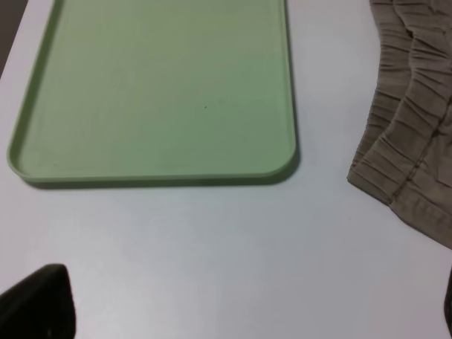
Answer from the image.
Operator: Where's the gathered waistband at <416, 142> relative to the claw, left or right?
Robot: right
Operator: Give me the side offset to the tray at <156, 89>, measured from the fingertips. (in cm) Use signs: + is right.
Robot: -8.9
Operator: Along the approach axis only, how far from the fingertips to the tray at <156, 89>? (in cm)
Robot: 36.1
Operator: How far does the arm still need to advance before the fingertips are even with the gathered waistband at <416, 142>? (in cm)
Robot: 28.0
